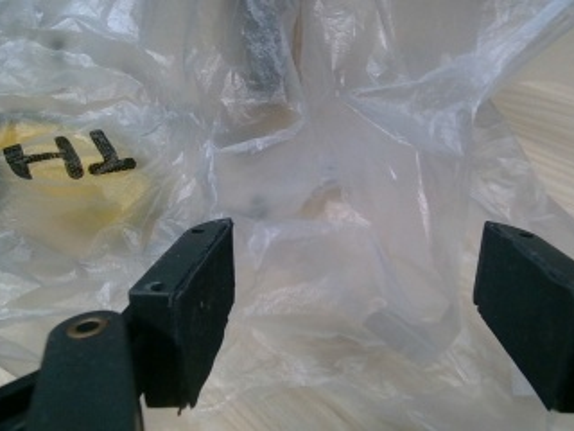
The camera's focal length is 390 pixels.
### camera to pixel [445, 196] longer than camera to pixel [530, 70]? Yes or no?
No.

### What depth would a depth sensor at the camera report for pixel [230, 342]? Measure in metres. Number only.
0.176

### Which is the far one, pixel [406, 151] or pixel [535, 372]?
pixel [406, 151]

### Depth reading at pixel [555, 329]? Measure in metres. Number only.
0.066

### I'd like the distance from the camera to pixel [528, 178]. Measure in metres. Number only.
0.217

### Q: distance between pixel [406, 151] and pixel [445, 196]? Measure in metres. Number only.
0.034

